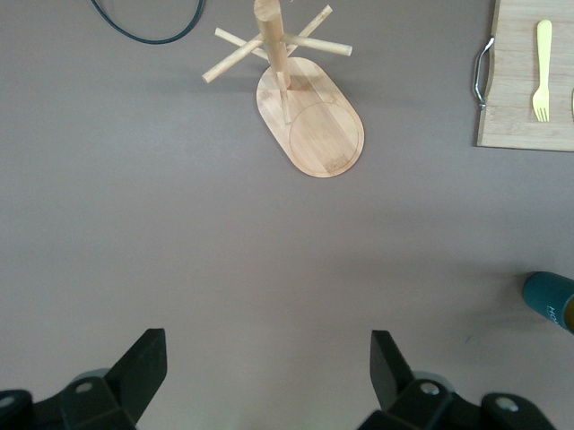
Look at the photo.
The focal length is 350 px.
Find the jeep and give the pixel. I can't find the jeep in this picture.
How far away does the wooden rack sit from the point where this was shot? From the lens, the wooden rack is about 59 cm away.
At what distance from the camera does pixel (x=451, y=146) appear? The depth of pixel (x=451, y=146) is 60 cm.
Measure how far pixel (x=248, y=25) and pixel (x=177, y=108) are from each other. Going straight from pixel (x=248, y=25) to pixel (x=177, y=108) covers 19 cm.
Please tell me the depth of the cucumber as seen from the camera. I can't spot any cucumber.
